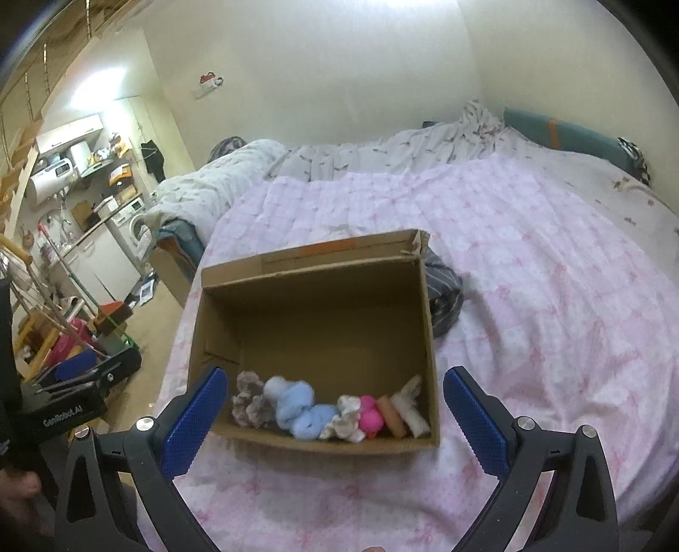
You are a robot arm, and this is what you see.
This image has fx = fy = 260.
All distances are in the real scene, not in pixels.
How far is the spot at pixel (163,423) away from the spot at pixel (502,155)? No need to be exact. about 1175 millimetres
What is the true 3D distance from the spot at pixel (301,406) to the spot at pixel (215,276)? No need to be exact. about 228 millimetres
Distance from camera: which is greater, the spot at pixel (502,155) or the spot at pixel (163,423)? the spot at pixel (502,155)
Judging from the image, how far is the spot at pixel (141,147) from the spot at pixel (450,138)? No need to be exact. about 3312 millimetres
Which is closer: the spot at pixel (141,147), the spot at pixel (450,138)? the spot at pixel (450,138)
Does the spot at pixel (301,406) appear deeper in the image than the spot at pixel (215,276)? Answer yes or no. no
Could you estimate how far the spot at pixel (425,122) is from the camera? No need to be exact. about 1341 millimetres
